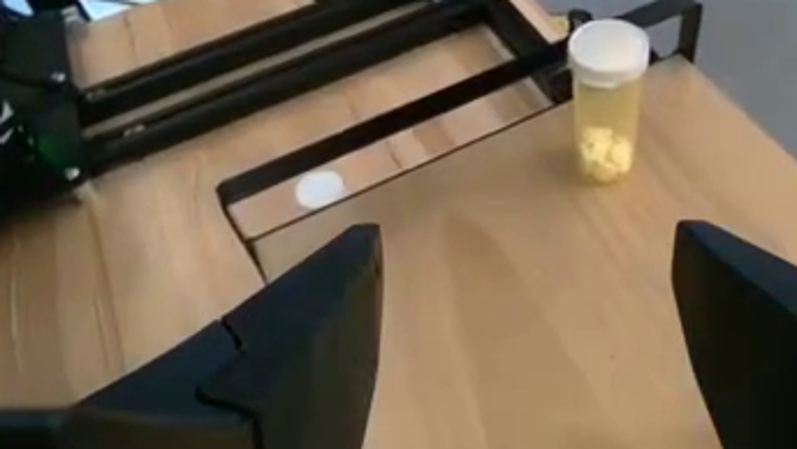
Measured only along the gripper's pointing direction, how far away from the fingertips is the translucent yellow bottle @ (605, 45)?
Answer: 160 mm.
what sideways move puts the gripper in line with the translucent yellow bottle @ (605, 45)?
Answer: 37 mm to the right.
